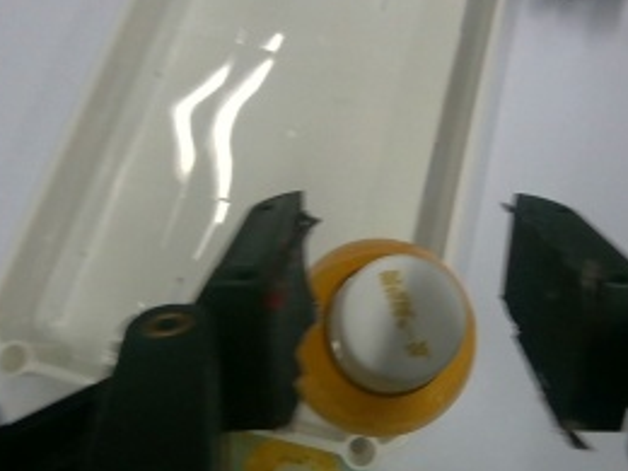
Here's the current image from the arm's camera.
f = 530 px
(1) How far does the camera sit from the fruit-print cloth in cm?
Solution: This image doesn't seem to have a fruit-print cloth in it.
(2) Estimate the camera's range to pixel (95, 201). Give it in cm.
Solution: 29.9 cm
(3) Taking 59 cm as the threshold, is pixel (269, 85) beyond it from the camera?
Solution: No
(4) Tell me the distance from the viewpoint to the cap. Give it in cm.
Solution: 11.2 cm
